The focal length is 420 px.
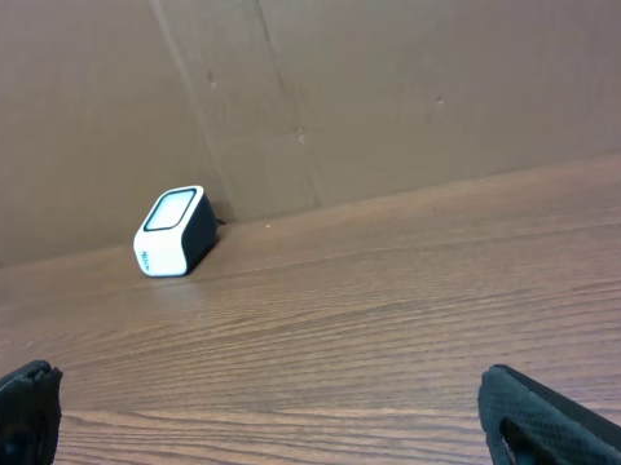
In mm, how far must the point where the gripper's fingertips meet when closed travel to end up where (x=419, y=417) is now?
230

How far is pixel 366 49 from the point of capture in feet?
1.767

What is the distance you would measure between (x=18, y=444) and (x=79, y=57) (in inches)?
27.52

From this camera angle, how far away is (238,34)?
55.7 cm

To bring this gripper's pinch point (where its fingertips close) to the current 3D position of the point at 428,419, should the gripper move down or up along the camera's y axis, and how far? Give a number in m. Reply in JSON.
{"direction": "down", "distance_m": 0.091}

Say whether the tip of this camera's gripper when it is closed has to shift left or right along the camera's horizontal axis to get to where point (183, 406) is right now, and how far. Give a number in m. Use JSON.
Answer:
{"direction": "left", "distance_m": 0.104}

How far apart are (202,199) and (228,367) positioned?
0.959 feet

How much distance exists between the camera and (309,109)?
59.0 cm

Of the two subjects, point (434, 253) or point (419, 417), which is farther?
point (434, 253)

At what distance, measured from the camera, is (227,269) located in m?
0.563

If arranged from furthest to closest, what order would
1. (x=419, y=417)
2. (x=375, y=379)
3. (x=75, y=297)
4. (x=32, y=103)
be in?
1. (x=32, y=103)
2. (x=75, y=297)
3. (x=375, y=379)
4. (x=419, y=417)

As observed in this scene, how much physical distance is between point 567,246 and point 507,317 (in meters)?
0.115

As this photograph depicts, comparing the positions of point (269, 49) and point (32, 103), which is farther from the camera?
point (32, 103)

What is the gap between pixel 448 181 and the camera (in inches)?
23.84

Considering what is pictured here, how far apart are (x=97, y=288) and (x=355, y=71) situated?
0.496 metres

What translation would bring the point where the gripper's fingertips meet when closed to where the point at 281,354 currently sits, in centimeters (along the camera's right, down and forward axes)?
(-2.0, 7.7, 28.8)

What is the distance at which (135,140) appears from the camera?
67.6 cm

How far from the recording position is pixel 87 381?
42.3 centimetres

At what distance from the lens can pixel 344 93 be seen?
0.571 meters

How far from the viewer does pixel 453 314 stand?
14.53 inches

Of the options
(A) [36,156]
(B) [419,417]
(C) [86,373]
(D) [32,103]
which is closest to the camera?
(B) [419,417]

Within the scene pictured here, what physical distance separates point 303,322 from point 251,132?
326 millimetres

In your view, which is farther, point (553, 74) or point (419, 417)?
point (553, 74)

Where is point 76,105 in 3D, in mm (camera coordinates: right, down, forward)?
(-390, -213, 668)

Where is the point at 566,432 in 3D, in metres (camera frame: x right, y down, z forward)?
(0.041, 0.032, 0.070)

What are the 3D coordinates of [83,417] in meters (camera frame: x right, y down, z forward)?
(-0.213, 0.174, 0.377)

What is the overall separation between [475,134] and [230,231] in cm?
38.5
